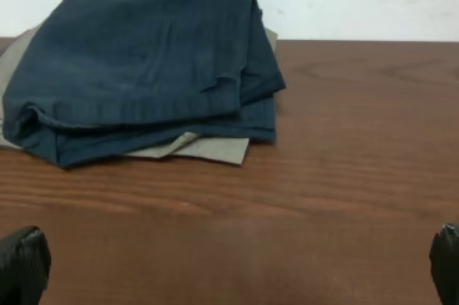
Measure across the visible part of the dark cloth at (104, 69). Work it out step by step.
Actual size ≈ 25.7 cm
Opposite edges: (10, 82), (271, 48)
Size in the image = √((271 - 10)² + (82 - 48)²) = 263 px
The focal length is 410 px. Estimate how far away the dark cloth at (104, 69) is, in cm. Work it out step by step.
Distance from the camera = focal length · actual size / size in the image = 410 · 25.7 / 263 = 40.1 cm
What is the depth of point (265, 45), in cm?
44.8
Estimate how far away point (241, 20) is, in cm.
47.1
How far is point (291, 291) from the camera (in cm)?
26.7
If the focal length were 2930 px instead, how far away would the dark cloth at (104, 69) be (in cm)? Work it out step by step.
Distance from the camera = focal length · actual size / size in the image = 2930 · 25.7 / 263 = 286.3 cm
